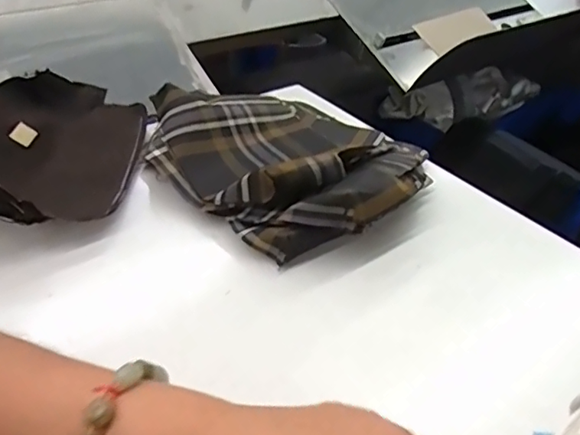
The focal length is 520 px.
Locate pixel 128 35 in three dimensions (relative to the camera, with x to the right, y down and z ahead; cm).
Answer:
(-26.4, -29.8, 85.6)

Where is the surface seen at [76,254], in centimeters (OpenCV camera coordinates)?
(-18.3, 3.2, 44.7)

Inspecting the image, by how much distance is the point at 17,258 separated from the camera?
439 mm

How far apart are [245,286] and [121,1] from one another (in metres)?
0.683

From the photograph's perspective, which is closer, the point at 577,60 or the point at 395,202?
the point at 395,202

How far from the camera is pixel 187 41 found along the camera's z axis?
906mm

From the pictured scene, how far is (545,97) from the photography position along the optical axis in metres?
1.418

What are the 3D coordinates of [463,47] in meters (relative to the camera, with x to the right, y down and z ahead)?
(0.310, -0.304, 0.933)

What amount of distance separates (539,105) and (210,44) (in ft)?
3.210

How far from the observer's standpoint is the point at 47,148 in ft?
1.753

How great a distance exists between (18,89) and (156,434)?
1.617ft

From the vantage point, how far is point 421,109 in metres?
1.345

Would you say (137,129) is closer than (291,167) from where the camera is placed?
No

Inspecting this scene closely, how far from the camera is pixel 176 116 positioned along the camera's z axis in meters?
0.534

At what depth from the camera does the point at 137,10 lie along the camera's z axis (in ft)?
2.862

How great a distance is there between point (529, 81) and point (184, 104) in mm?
1174

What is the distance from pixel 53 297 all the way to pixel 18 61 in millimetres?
515

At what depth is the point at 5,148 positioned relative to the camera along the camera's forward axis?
1.636 ft

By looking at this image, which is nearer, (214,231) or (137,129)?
(214,231)

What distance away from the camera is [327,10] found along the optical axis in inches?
40.08

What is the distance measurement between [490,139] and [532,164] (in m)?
0.105

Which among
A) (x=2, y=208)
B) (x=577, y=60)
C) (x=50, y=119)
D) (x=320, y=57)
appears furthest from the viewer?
(x=320, y=57)

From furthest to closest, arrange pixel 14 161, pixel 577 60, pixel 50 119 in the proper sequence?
1. pixel 577 60
2. pixel 50 119
3. pixel 14 161
